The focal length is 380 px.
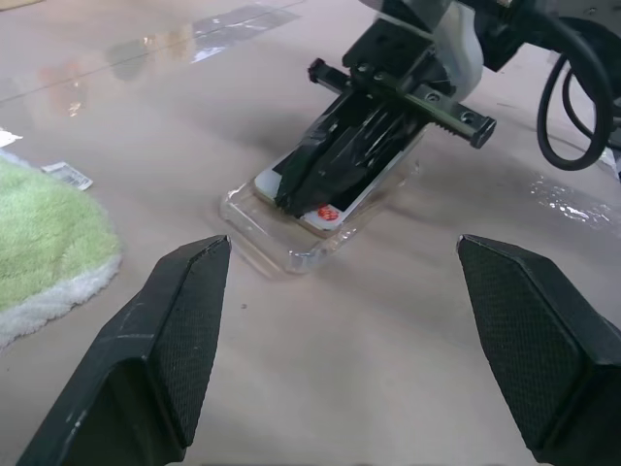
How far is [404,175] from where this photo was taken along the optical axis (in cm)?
24.6

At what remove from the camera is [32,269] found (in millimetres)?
149

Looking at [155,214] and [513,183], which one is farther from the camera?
[513,183]

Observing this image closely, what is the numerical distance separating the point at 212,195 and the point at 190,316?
5.55 inches

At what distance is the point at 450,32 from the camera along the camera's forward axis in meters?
0.179

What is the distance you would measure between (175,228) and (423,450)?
14.1 cm

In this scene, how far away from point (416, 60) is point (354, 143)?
0.157ft

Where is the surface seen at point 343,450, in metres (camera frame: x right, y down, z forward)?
(0.011, 0.073, 0.128)

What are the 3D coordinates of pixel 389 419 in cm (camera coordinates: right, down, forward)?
(2.9, 6.7, 13.8)

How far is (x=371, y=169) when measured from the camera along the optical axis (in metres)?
0.200

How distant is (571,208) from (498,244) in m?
0.209

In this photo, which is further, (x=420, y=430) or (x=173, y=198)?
(x=173, y=198)

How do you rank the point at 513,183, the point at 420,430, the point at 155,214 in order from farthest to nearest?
the point at 513,183 > the point at 155,214 > the point at 420,430

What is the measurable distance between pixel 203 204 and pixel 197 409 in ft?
0.455

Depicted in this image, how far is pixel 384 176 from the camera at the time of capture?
0.679ft

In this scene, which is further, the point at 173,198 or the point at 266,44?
the point at 266,44

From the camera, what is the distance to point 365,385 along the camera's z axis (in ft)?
0.480

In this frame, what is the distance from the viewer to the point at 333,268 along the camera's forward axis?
18.6cm

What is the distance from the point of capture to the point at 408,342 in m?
0.162

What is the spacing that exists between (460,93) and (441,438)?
16.2 centimetres

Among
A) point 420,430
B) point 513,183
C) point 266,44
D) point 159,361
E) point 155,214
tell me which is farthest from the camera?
point 266,44

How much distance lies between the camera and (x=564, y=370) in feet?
0.201

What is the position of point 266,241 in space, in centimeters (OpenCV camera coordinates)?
(-2.2, 0.3, 19.0)
